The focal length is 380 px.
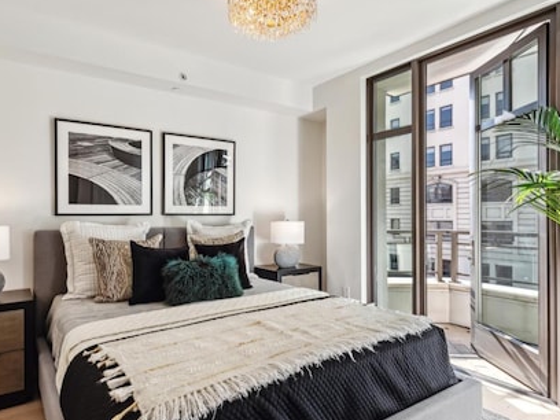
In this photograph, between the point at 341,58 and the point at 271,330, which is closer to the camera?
the point at 271,330

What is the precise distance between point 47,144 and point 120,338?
1.99 meters

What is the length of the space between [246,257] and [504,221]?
2.10 meters

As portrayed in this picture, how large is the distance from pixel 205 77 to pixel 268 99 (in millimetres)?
742

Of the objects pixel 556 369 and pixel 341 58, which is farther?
pixel 341 58

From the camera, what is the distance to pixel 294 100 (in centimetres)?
419

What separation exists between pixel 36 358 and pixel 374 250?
3041 mm

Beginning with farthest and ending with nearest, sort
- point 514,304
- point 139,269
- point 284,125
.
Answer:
1. point 284,125
2. point 514,304
3. point 139,269

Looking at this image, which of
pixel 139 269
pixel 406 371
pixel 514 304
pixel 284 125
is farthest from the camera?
pixel 284 125

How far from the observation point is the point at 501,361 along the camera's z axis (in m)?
3.07

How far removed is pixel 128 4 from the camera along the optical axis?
259 centimetres

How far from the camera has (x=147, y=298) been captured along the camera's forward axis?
2.48 meters

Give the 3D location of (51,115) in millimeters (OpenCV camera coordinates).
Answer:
(-1847, -756, 2944)

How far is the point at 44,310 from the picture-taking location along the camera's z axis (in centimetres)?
272

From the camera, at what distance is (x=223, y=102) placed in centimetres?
390

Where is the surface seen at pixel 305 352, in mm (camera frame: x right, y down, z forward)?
(101, 597, 1585)

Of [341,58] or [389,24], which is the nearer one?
[389,24]

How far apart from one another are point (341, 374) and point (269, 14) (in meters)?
1.89

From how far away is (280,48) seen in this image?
3370mm

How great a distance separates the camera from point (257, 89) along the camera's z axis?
152 inches

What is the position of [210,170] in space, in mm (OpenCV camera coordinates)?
(-712, -393, 3786)

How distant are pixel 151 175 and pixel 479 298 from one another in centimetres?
309

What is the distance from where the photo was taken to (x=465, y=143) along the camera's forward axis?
4144 millimetres
